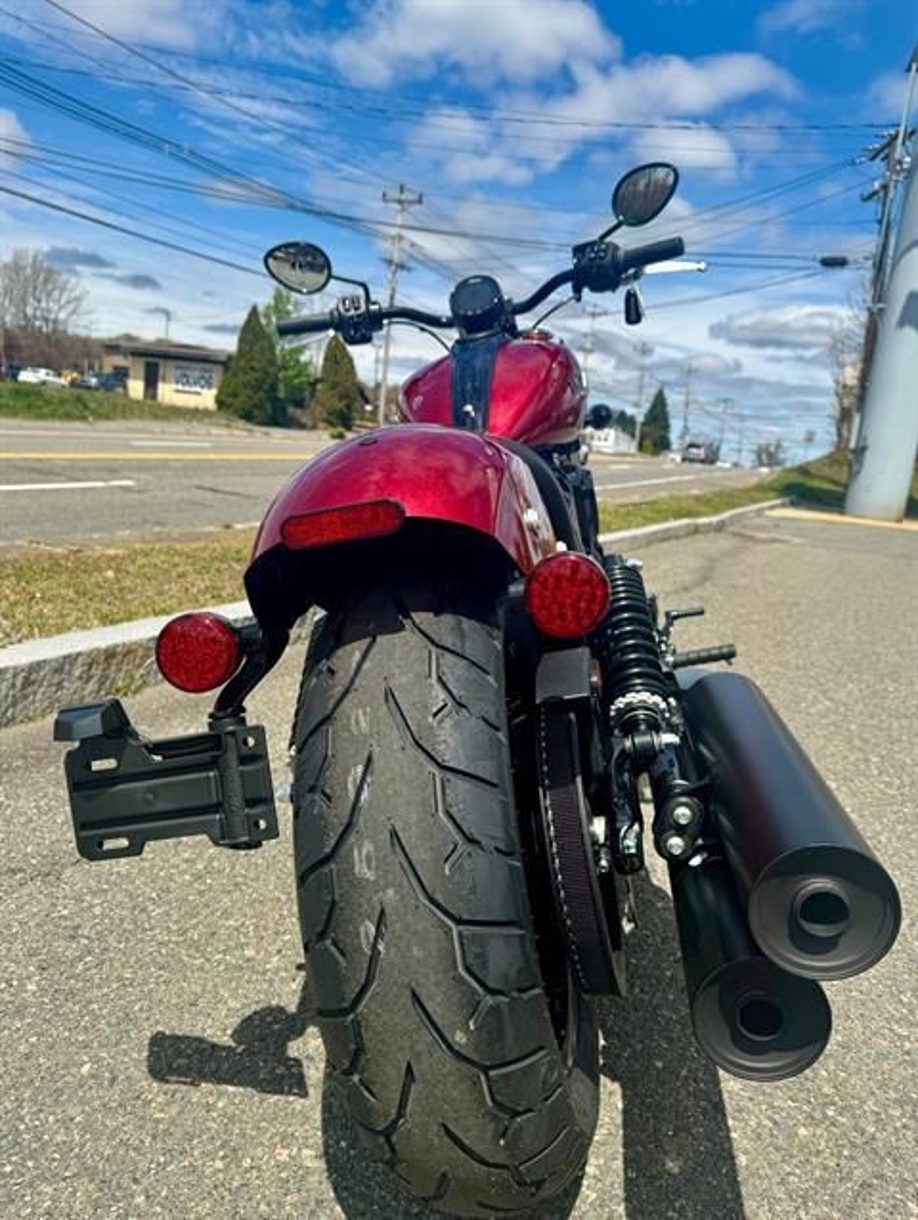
What's the depth of the drive belt in this frame? Answer: It's roughly 96.9 centimeters from the lens.
Is the black coil spring further away from the camera than the motorcycle rear fender? Answer yes or no. Answer: yes
From the camera, how far is the rear shock absorber near [647, 712]? Answer: 112.5 centimeters from the camera.
how far away is the spot at pixel [188, 863] from the camera in this shot Answer: I'd estimate 149.6 centimeters.
So is the black exhaust pipe near [790, 836] further from the camera than 200 centimeters, would you say? Answer yes or no. Answer: no
Give the 3D distance separating the motorcycle rear fender near [425, 498] and the rear shock absorber near [647, 712]. Answer: The distance is about 33.7 centimeters.
depth of the spot at pixel [515, 1027] Answer: I'd estimate 85.6 centimeters.
